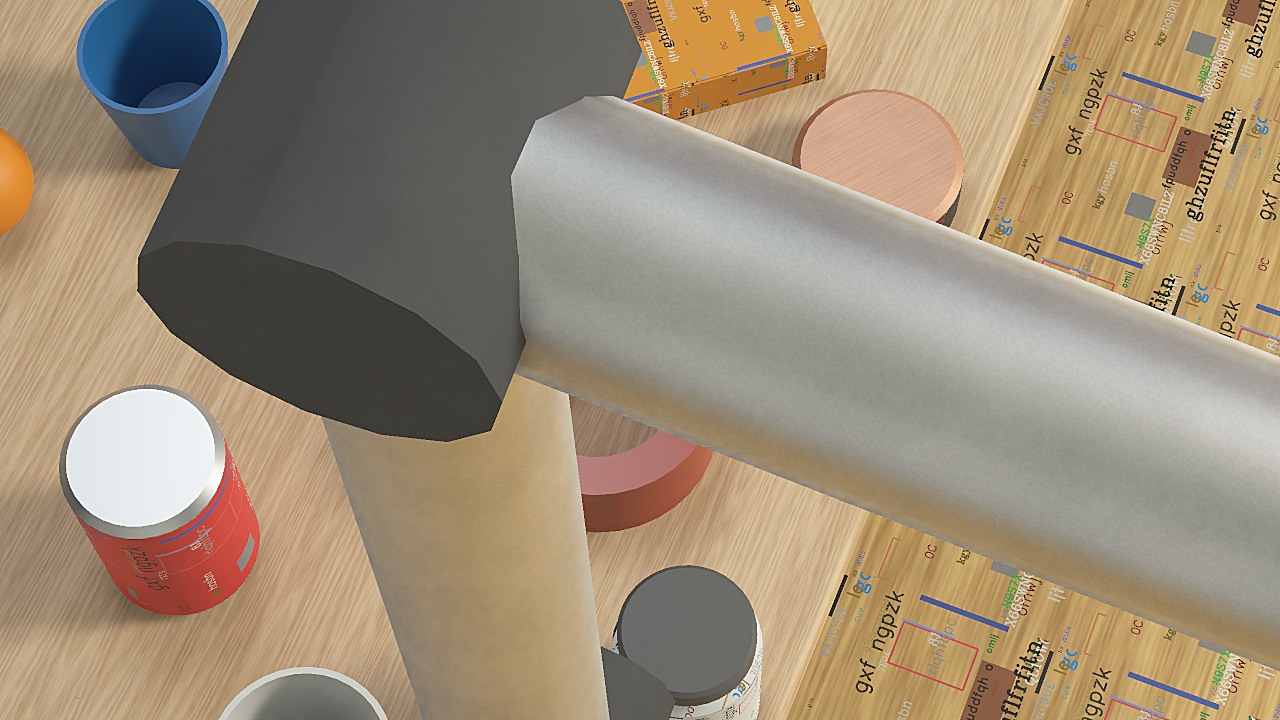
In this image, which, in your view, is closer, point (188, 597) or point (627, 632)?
point (627, 632)

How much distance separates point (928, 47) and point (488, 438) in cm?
76.5

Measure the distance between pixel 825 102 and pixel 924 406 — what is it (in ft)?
2.68

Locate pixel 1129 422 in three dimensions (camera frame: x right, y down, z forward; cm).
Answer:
(10.6, 1.4, 58.6)

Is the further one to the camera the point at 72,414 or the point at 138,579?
the point at 72,414

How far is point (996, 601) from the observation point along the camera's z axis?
2.19 meters

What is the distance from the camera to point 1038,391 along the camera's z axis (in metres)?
0.59

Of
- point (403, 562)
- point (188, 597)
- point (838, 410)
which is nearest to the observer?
point (838, 410)

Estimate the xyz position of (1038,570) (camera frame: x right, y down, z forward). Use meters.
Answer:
(0.090, 0.048, 0.611)

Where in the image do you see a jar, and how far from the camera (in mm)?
(695, 642), 1162 mm

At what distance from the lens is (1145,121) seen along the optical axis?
2370 millimetres

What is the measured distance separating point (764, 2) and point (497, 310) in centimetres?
82.3

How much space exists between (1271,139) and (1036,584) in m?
0.47

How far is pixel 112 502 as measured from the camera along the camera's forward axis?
3.894ft

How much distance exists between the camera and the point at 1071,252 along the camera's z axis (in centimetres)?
231.8

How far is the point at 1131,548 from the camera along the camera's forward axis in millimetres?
593

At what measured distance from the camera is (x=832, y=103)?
1350mm

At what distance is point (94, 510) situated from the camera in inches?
46.68
